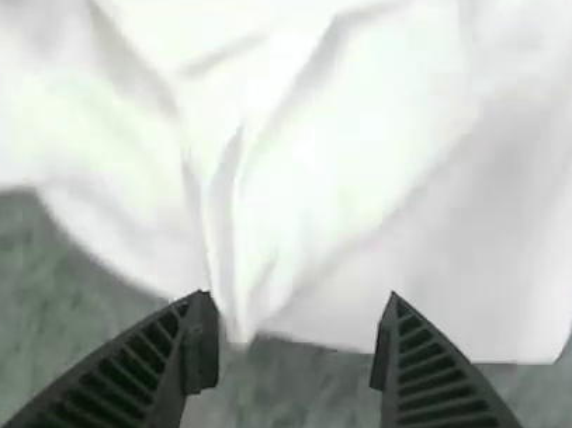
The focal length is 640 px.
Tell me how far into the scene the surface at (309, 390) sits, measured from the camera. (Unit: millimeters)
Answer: approx. 189 mm
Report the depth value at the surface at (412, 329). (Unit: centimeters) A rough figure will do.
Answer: approx. 12 cm
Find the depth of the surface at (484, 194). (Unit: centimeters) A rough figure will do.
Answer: approx. 18 cm
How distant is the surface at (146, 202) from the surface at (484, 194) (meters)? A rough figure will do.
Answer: approx. 0.09 m
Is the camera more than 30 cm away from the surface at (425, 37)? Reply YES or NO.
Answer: NO
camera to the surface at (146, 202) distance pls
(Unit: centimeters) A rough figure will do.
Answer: approx. 15 cm
